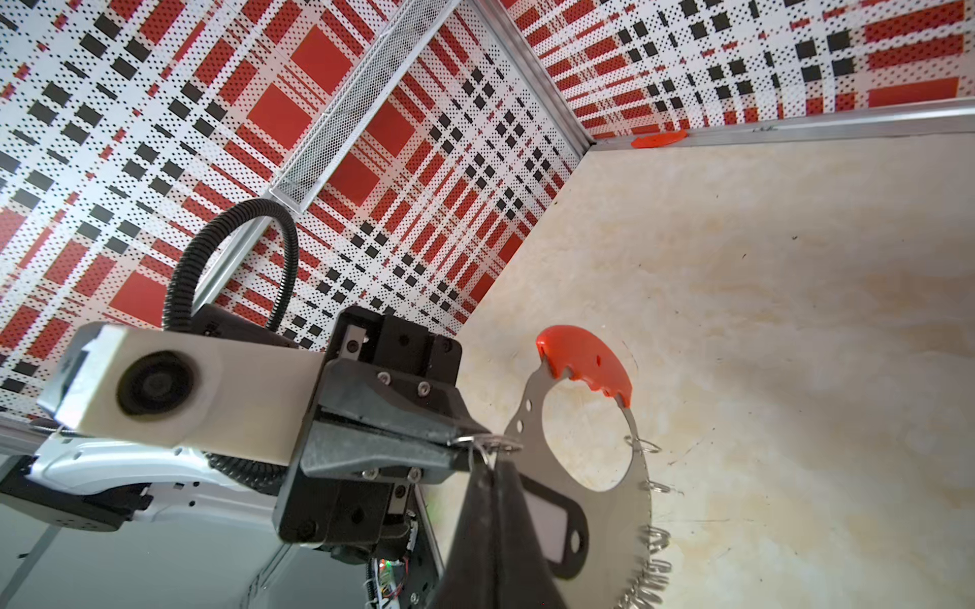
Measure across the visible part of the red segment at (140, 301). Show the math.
Physical size: about 6.6 cm
Edges: (134, 316), (150, 279)
Size in pixels = sqrt((150 - 134)^2 + (316 - 279)^2) = 40 px
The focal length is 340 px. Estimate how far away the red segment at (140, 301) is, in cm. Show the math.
Depth = focal length * physical size / size in pixels = 340 * 6.6 / 40 = 56.1 cm
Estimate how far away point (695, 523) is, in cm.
31.3
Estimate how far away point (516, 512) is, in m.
0.074
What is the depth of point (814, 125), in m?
0.436
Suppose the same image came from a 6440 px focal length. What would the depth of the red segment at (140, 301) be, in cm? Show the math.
Depth = focal length * physical size / size in pixels = 6440 * 6.6 / 40 = 1062.6 cm
